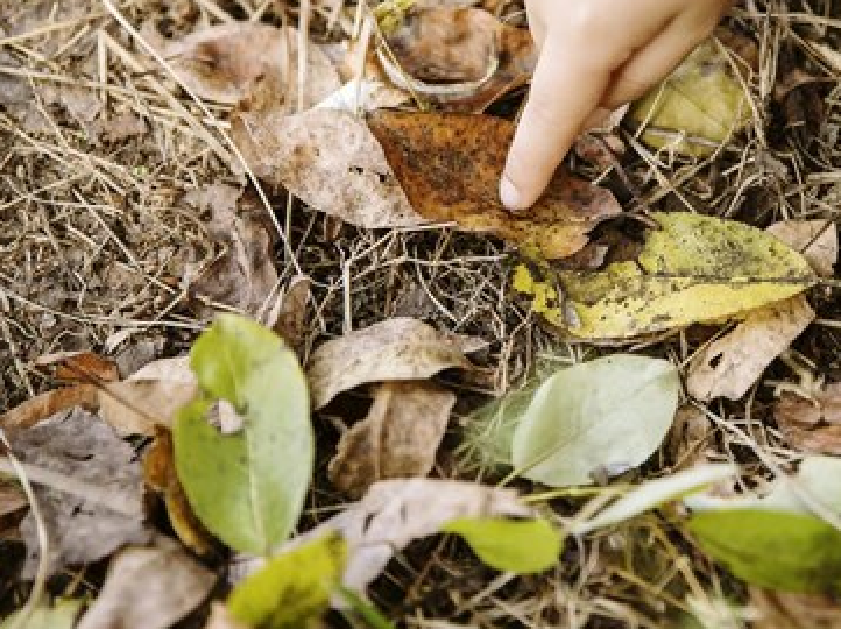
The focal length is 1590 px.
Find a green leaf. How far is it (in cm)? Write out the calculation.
Pixel: (669, 280)
Edges: (532, 304), (804, 259)
Apparent span = sqrt((804 - 532)^2 + (304 - 259)^2) = 276 px
Real span: about 6.9 cm
Distance from the camera = focal length * real span / apparent span = 1590 * 6.9 / 276 = 39.8 cm
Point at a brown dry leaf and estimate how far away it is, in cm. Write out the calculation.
Pixel: (401, 520)
Edges: (234, 574), (511, 490)
Apparent span = sqrt((511 - 234)^2 + (574 - 490)^2) = 289 px
Real span: about 6.5 cm
Distance from the camera = focal length * real span / apparent span = 1590 * 6.5 / 289 = 35.8 cm
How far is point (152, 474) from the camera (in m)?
0.37
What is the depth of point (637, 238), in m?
0.41
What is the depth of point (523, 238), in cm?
40.5
